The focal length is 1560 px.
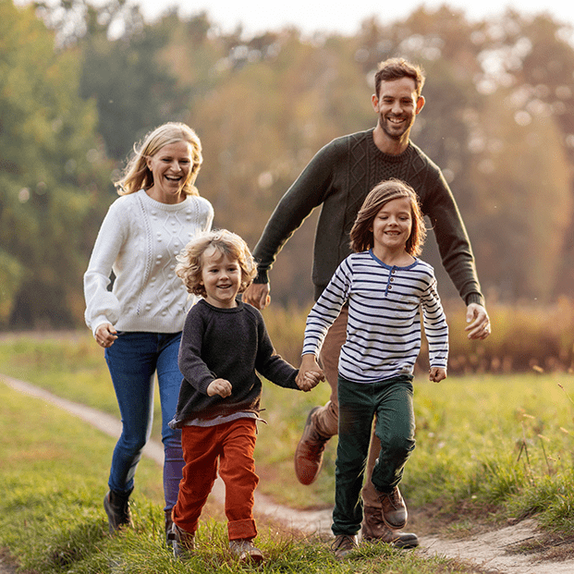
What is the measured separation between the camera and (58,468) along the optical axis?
1380 cm

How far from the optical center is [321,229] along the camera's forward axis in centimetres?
794

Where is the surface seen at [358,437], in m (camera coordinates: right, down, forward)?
(0.31, 0.66, 6.86)

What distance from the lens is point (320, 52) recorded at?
70.8 meters

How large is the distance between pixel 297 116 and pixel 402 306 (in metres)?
57.5

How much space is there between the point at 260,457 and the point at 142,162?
7.37 m

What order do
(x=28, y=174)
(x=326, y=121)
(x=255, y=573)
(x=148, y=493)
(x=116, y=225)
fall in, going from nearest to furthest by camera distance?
(x=255, y=573) < (x=116, y=225) < (x=148, y=493) < (x=28, y=174) < (x=326, y=121)

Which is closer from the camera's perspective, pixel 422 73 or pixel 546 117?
pixel 422 73

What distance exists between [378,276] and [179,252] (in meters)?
1.38

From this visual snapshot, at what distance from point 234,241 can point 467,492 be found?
146 inches

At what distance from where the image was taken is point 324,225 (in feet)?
26.0

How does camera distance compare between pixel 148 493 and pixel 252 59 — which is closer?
pixel 148 493

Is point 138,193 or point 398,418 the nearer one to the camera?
point 398,418

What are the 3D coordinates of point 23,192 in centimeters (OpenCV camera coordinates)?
(-891, -319, 5281)

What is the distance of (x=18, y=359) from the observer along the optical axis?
33094 millimetres

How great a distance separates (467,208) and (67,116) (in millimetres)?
17000

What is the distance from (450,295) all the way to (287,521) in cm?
4286

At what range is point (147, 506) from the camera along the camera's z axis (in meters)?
9.16

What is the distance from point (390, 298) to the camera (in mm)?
6586

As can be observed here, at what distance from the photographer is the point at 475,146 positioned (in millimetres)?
65062

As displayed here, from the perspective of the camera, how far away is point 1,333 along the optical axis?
5331 cm

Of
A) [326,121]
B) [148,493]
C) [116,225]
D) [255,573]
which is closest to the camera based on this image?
[255,573]

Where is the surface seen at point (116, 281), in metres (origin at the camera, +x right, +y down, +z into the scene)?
(-0.86, -0.03, 7.82)
